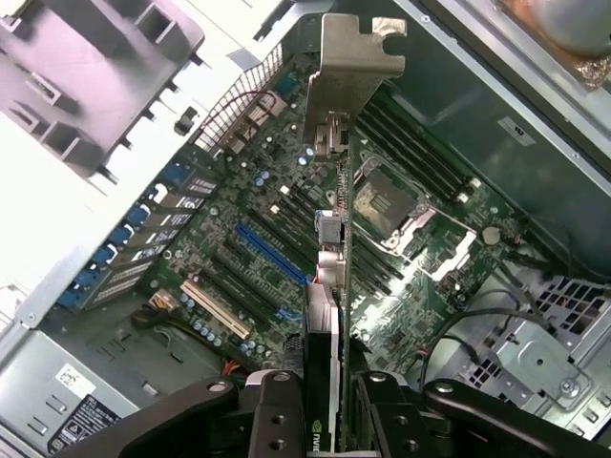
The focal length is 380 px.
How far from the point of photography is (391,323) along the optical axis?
404 mm

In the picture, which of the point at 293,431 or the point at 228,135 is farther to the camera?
the point at 228,135

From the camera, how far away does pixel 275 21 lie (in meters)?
0.259

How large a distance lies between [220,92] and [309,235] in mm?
189

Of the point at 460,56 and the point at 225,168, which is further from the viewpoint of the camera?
the point at 225,168

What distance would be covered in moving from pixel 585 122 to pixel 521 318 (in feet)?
0.836

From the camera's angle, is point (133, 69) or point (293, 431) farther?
point (133, 69)

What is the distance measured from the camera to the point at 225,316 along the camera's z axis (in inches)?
15.21

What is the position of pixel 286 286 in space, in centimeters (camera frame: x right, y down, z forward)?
(-1.9, 5.7, 40.0)

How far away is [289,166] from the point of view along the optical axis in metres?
0.395

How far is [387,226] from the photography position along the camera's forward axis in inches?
15.65

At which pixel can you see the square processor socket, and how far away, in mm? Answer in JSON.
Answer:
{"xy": [387, 205], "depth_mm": 397}

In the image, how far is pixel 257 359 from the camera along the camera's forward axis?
40.1 centimetres

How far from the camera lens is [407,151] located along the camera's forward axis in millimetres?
394

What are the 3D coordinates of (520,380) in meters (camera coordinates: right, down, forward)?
(0.192, 0.131, 0.331)

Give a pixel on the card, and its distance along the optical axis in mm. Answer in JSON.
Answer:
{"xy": [325, 325], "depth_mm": 131}

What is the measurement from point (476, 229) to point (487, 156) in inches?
3.34

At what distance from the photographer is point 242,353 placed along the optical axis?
1.305 ft

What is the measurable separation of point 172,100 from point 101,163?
4.07 inches
